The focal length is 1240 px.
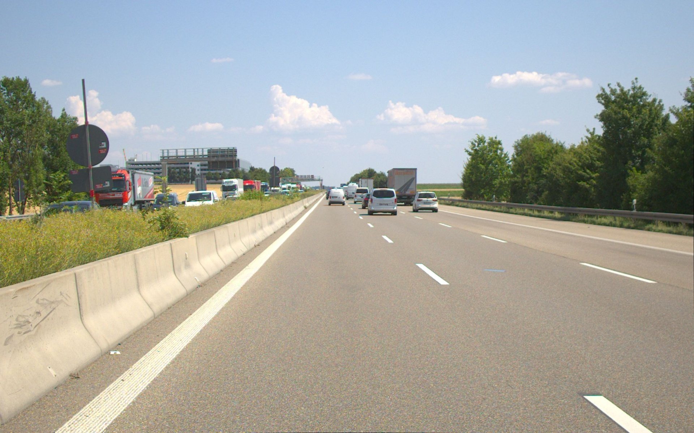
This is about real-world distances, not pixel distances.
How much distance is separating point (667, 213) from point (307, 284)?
34396 millimetres

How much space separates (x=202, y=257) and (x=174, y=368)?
394 inches

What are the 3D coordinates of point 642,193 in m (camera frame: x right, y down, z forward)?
(16.28, -0.98, 67.76)

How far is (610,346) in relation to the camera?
490 inches

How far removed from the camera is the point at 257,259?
2819 centimetres

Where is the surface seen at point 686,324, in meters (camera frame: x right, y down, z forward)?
(4.06, 1.33, 14.71)

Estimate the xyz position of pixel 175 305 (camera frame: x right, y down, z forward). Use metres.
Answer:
(-2.19, 1.19, 15.96)

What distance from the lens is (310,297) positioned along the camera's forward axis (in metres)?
18.5

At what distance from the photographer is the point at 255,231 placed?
112 feet

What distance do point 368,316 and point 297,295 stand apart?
10.6 feet

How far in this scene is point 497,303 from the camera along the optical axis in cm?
1744

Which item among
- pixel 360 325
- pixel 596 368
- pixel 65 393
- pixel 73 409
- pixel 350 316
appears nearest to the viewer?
pixel 73 409

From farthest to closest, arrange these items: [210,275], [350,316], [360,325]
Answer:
[210,275], [350,316], [360,325]

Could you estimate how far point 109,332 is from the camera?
39.6 feet

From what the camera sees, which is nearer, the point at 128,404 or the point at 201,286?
the point at 128,404

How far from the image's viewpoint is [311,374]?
10555 mm

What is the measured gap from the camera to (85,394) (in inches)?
368

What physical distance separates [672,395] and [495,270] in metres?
15.4

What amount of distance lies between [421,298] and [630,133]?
53.8m

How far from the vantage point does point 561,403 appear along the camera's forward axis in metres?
9.10

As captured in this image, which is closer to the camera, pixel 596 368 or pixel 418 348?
pixel 596 368

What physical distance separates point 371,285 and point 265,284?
1.81 metres

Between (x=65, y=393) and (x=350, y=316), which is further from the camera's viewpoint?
(x=350, y=316)
